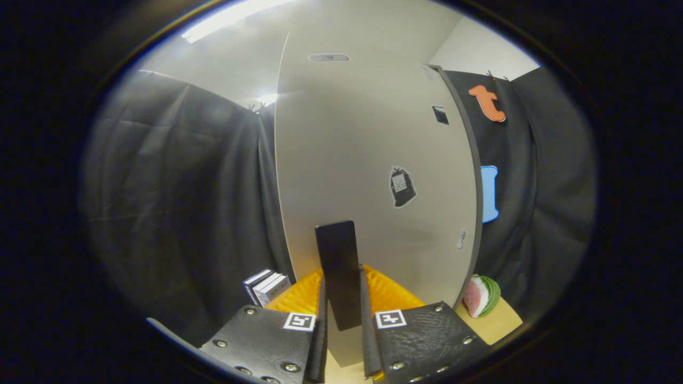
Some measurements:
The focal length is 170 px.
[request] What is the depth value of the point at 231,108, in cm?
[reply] 67.2 centimetres
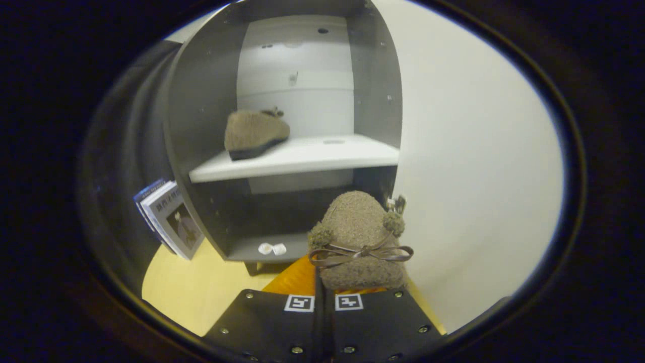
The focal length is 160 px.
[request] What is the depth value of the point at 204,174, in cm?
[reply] 18.6 centimetres
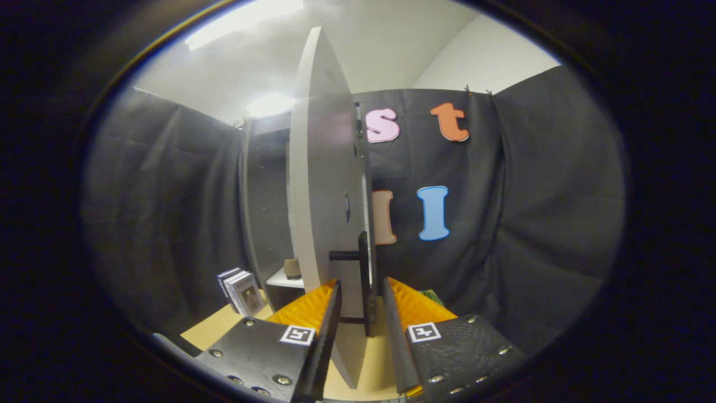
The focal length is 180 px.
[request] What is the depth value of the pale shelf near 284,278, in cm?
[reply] 53.2 centimetres
